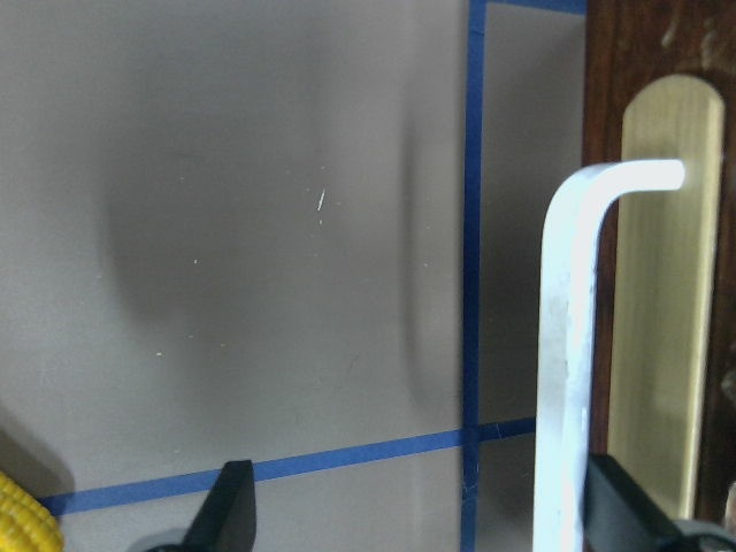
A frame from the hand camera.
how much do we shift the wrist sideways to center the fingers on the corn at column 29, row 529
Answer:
5.7 inches left.
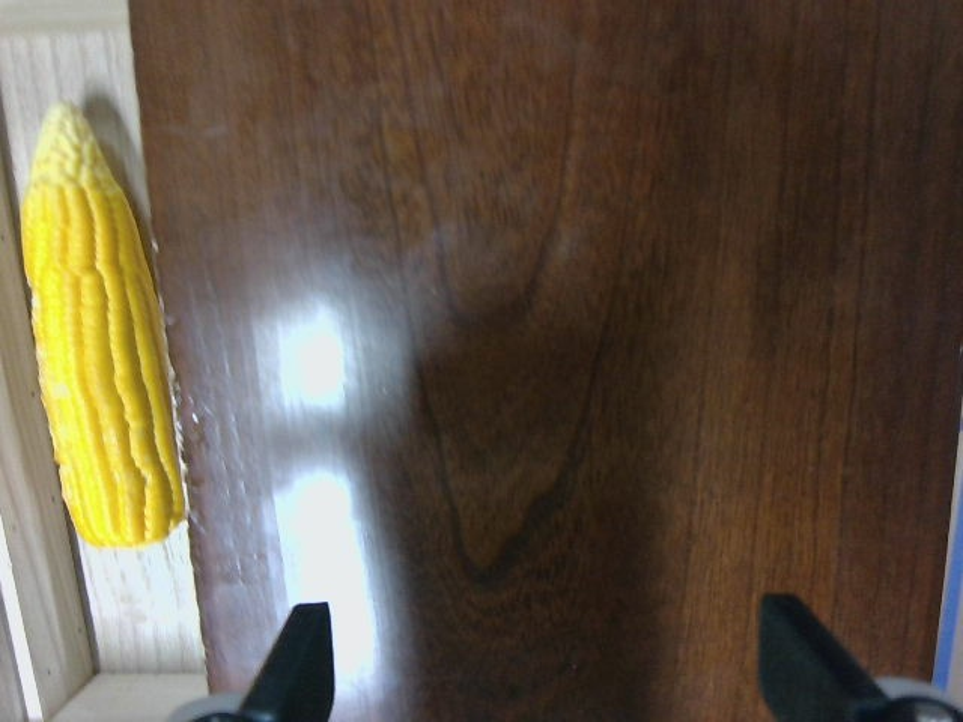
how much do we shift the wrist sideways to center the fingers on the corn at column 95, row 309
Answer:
6.4 inches left.
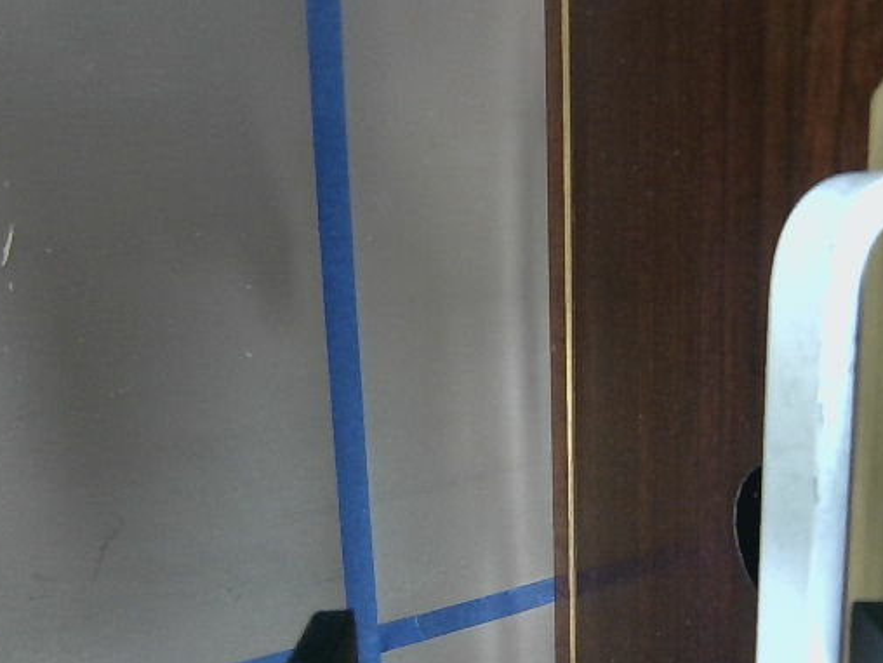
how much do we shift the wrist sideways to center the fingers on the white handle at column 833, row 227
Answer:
1.3 inches right.
